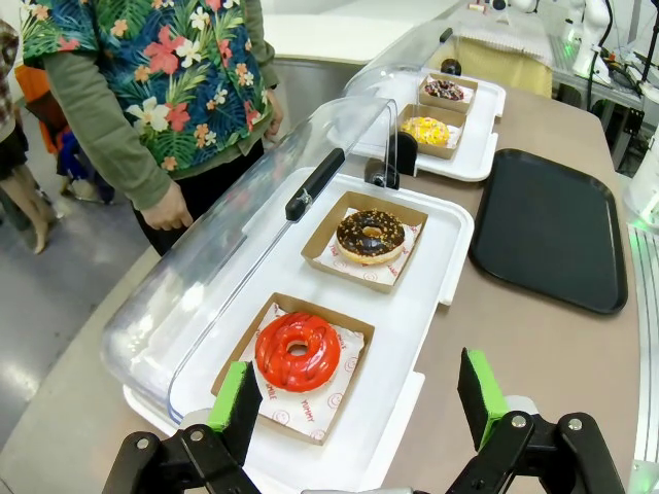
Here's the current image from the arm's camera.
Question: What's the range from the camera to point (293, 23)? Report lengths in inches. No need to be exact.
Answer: It's about 56 in away.

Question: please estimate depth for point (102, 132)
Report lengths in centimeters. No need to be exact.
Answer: It's roughly 49 cm from the lens.

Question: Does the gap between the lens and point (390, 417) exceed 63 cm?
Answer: No.

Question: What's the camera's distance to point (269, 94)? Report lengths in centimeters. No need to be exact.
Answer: Close to 80 cm.

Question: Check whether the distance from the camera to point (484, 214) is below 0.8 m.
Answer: Yes.

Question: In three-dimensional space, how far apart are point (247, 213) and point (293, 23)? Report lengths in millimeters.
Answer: The distance is about 1499 mm.

